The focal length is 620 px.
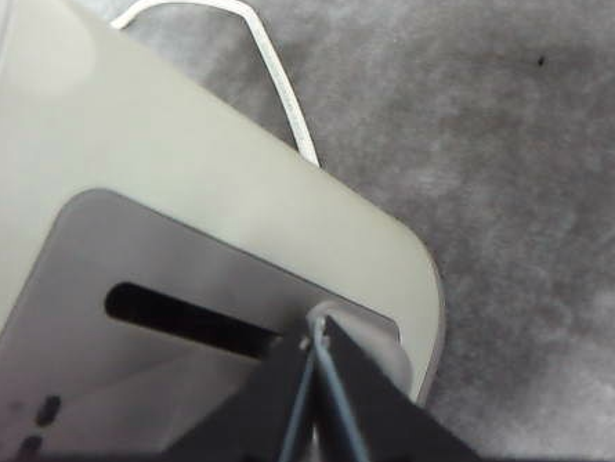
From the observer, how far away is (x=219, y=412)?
91mm

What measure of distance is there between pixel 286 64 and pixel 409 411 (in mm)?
266

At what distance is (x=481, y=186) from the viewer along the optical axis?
0.759ft

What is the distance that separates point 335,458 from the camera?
10.3cm

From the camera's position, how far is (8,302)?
9.9 centimetres

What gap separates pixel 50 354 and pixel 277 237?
0.052m

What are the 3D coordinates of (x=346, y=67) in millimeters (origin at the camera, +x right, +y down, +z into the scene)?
(19, -79, 299)

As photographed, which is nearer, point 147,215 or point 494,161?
point 147,215

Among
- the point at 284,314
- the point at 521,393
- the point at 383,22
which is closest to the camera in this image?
the point at 284,314

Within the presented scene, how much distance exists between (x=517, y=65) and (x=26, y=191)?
0.197m

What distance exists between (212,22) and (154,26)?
0.231 ft

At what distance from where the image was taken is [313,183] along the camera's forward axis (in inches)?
6.06

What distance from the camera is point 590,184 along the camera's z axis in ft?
0.678

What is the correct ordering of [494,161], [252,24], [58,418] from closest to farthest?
[58,418]
[494,161]
[252,24]

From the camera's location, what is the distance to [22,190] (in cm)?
9.8

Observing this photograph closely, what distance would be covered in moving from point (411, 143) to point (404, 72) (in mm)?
37

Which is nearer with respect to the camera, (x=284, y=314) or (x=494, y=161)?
(x=284, y=314)

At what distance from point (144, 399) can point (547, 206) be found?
0.499ft

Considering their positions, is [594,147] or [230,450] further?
[594,147]

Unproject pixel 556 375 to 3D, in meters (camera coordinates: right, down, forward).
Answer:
(0.077, 0.045, 0.194)

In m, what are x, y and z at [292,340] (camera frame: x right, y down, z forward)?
(-0.003, 0.020, 0.116)

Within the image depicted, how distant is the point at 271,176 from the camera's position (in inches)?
5.53

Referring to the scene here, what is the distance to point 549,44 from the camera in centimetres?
23.4
